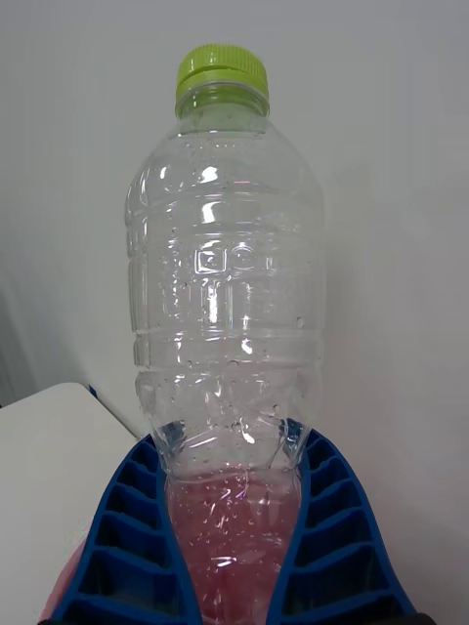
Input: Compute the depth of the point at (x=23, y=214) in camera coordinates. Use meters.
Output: 0.650 meters.
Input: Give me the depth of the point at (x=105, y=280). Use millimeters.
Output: 495 millimeters.
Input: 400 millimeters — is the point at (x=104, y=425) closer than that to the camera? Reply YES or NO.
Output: NO.
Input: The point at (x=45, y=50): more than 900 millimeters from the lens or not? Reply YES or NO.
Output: NO.
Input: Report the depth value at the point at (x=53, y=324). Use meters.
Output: 0.730 meters.
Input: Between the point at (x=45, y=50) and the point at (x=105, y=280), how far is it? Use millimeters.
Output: 265 millimeters.
